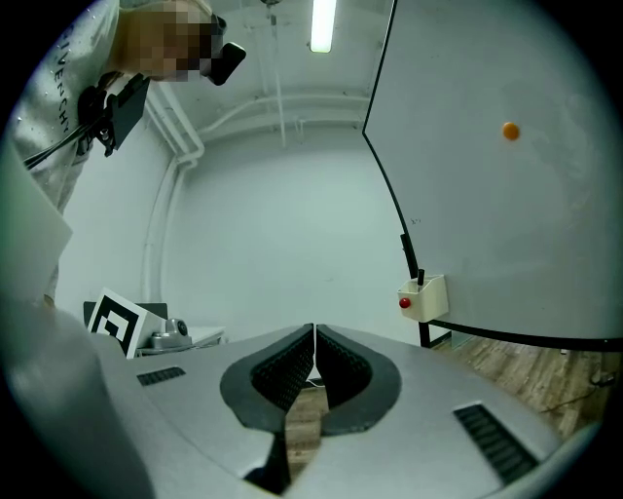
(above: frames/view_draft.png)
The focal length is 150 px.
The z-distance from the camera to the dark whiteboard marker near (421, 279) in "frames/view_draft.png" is 0.33 m.
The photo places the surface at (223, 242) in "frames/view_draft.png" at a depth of 1.61 m.
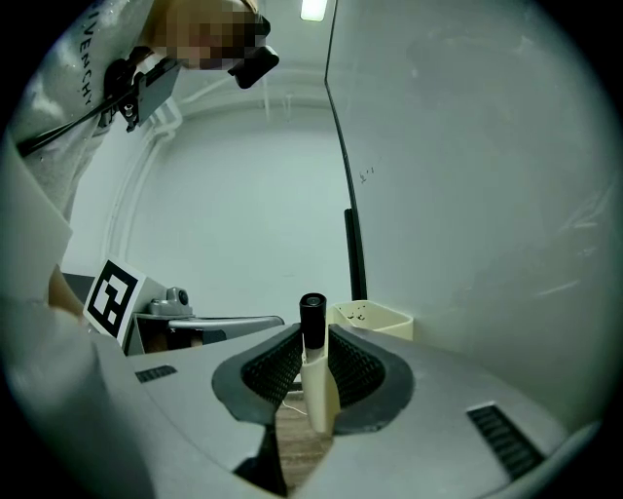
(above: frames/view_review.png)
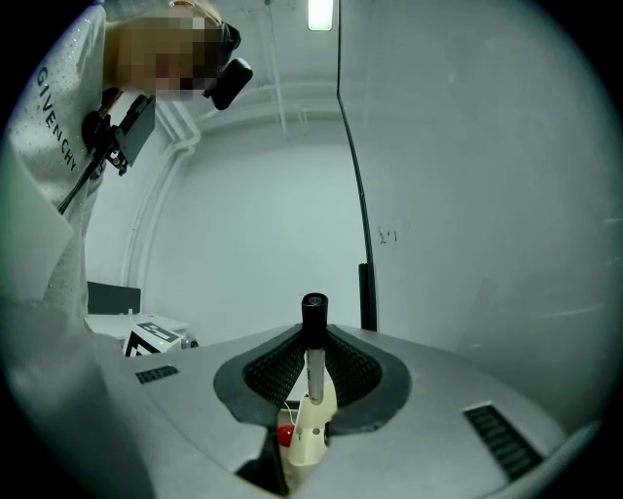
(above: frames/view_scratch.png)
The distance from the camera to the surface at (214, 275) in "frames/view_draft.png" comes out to 1.51 m.
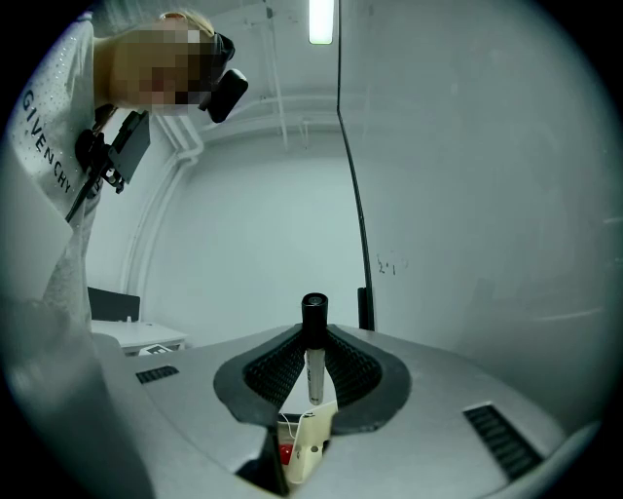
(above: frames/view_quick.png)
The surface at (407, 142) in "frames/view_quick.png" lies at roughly 0.10 m from the camera.
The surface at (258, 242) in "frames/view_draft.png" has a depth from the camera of 1.62 m.
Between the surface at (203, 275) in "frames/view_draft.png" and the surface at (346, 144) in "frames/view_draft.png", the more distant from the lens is the surface at (346, 144) in "frames/view_draft.png".
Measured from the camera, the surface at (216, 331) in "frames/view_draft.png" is 1.21 m away.
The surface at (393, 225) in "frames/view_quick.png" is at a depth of 0.15 m.
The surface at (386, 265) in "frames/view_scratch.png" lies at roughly 0.17 m from the camera.
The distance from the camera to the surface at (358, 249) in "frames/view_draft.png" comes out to 1.64 m.
